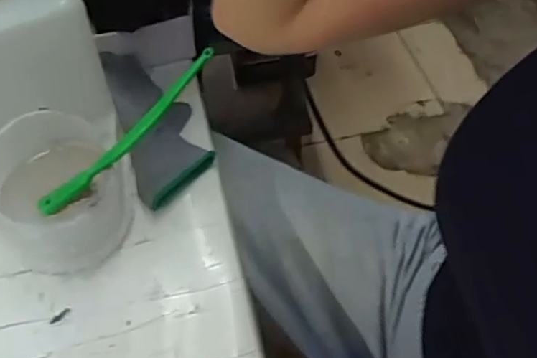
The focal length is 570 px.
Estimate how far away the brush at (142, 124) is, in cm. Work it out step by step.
Opposite edges: (39, 212), (214, 53)
True size across the view ≈ 17.8 cm
Size in pixels = √((214 − 39)² + (212 − 53)²) = 236 px
Depth = focal length × true size / size in pixels = 570 × 17.8 / 236 = 43.0 cm
